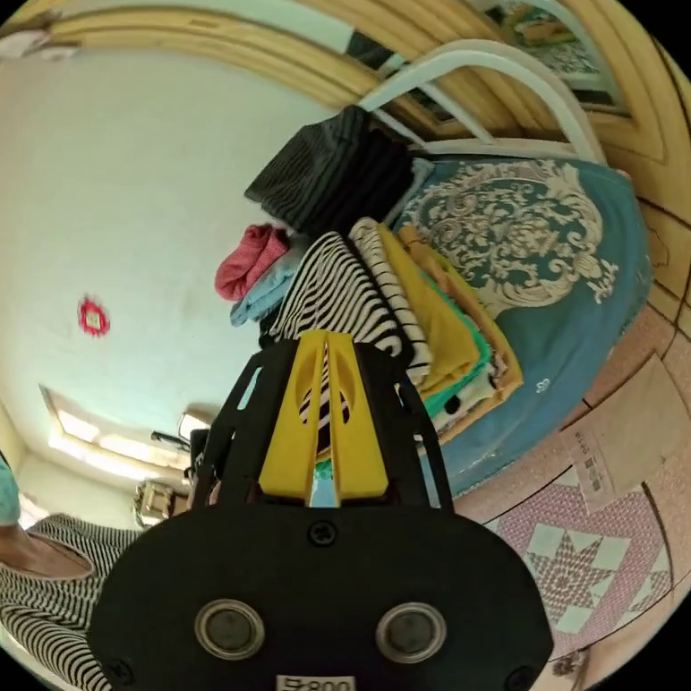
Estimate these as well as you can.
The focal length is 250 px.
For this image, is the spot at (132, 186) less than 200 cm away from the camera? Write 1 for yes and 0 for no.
1

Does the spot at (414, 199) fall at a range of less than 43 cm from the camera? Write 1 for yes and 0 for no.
0

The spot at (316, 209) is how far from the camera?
56.4 cm

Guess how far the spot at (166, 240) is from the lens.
97.4 cm

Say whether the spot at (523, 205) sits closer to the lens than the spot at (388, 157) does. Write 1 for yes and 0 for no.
1

